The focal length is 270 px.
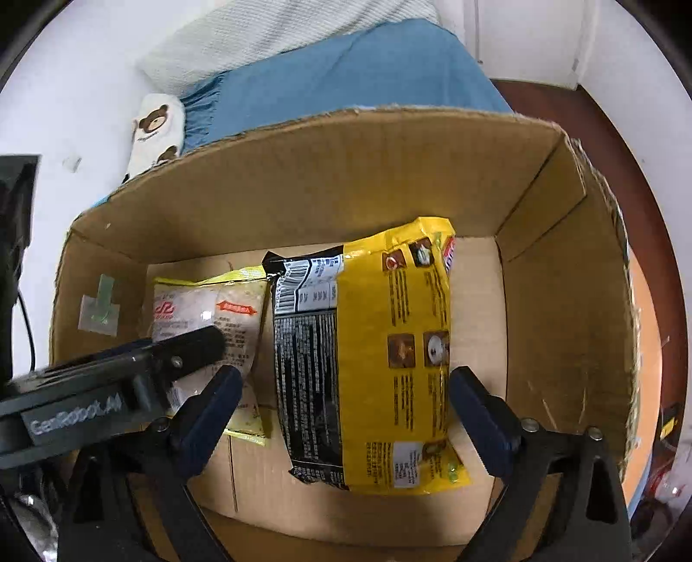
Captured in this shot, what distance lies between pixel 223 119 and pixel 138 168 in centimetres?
38.4

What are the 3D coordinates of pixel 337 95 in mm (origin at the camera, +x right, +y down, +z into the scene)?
(-24, -557, 619)

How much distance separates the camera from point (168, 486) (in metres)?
0.040

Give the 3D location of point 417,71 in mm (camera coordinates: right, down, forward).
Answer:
(207, -638, 563)

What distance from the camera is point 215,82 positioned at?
0.820 metres

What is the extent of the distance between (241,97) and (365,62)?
461 mm

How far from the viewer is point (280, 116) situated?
65.5cm

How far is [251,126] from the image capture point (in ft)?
2.222

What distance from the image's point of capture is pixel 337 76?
0.645 meters

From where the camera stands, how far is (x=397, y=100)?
0.554 meters

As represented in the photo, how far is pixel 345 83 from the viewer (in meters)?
0.626

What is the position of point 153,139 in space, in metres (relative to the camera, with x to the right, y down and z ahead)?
(-0.748, -0.587, 0.712)

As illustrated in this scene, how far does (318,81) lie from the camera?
65.9 cm

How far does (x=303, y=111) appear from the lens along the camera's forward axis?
24.99 inches
